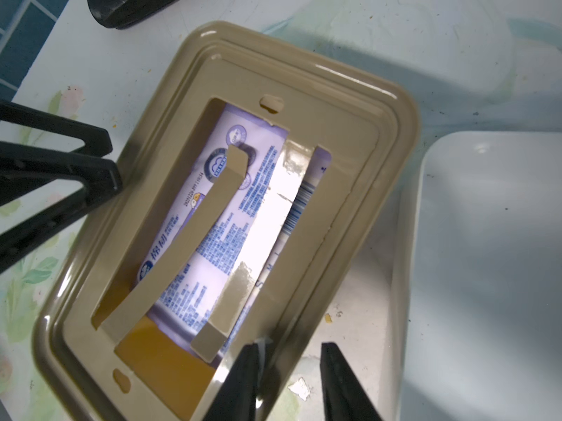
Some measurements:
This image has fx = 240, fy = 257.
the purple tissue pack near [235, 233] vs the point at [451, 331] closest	the purple tissue pack near [235, 233]
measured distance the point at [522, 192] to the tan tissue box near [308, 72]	0.17 m
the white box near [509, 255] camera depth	0.16 m
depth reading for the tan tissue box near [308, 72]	0.12 m
